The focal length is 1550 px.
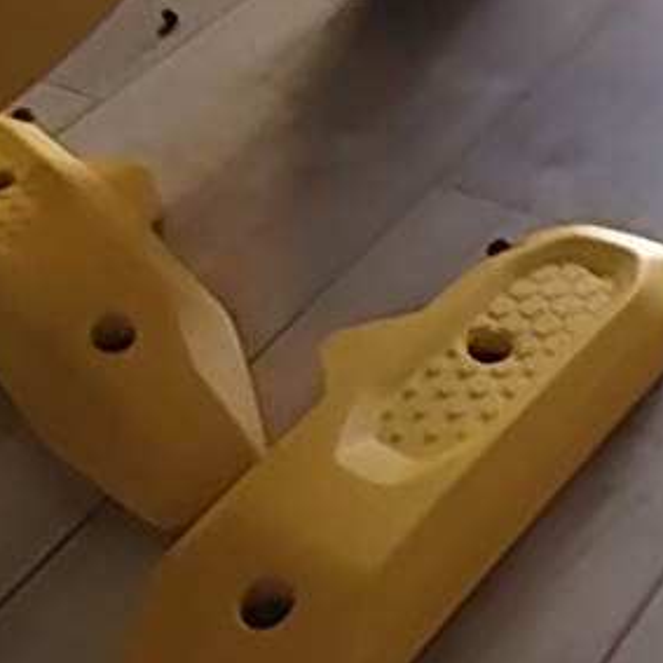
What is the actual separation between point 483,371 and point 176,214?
0.689 ft

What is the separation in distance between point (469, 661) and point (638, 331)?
5.81 inches

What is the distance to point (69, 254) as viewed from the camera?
64.0cm

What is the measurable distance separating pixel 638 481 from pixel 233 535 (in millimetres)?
153

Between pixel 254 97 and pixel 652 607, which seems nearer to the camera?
pixel 652 607

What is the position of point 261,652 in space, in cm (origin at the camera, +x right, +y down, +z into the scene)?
(-2.1, 9.9, 48.8)

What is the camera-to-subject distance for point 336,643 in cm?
48.9

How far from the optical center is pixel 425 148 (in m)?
0.739

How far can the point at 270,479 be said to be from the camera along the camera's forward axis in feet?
1.753

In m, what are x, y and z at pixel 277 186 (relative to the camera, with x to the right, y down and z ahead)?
(-0.025, -0.069, 0.738)

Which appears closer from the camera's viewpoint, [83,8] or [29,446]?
[83,8]

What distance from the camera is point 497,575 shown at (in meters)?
0.535

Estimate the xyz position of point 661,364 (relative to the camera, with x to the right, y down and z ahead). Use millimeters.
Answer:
(128, 13, 598)

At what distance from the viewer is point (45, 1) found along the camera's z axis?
478mm

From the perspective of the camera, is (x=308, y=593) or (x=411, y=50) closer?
(x=308, y=593)

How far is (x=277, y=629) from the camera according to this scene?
19.33 inches

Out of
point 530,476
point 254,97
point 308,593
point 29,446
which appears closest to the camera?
point 308,593

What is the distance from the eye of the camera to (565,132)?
73.5 cm

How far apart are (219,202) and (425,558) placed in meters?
0.271

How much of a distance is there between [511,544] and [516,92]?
0.296 metres

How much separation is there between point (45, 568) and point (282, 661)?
12.6 centimetres

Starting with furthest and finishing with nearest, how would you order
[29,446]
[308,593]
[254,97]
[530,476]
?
1. [254,97]
2. [29,446]
3. [530,476]
4. [308,593]

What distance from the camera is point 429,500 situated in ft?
1.688
